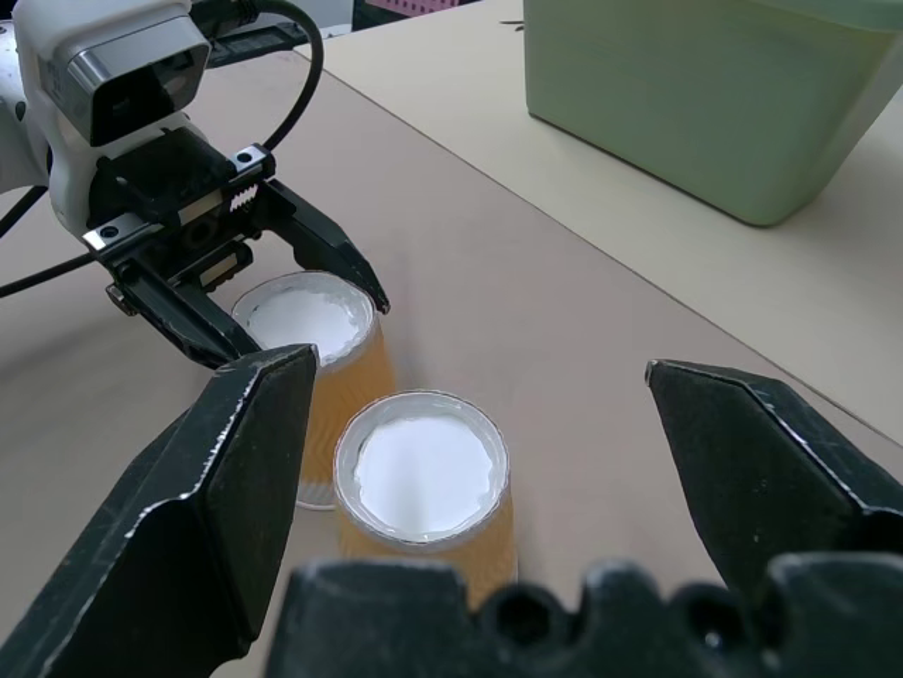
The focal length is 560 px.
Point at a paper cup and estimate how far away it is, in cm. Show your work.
Pixel: (421, 458)
Edge pixels: (338, 505), (510, 495)
Apparent size = √((510 - 338)² + (505 - 495)²) = 172 px
Real size ≈ 4.9 cm
Depth = focal length · real size / apparent size = 560 · 4.9 / 172 = 16.0 cm
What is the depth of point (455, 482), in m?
0.164
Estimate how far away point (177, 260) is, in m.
0.222
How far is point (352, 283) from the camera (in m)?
0.217
